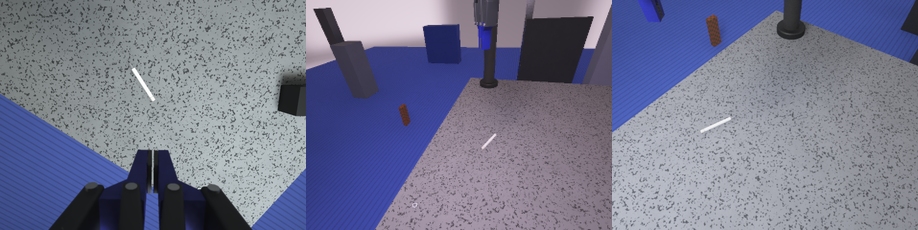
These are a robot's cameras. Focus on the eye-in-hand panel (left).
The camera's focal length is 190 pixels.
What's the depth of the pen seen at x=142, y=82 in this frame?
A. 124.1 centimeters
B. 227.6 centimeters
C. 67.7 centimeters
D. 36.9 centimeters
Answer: D
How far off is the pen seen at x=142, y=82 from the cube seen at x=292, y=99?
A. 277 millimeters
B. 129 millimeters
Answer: A
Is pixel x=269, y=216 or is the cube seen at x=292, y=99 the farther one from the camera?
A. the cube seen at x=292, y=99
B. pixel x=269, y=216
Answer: B
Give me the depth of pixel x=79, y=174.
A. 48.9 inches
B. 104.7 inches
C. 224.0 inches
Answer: A
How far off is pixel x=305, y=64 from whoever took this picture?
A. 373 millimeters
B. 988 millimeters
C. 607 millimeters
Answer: A
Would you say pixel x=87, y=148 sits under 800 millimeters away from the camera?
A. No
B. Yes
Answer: A
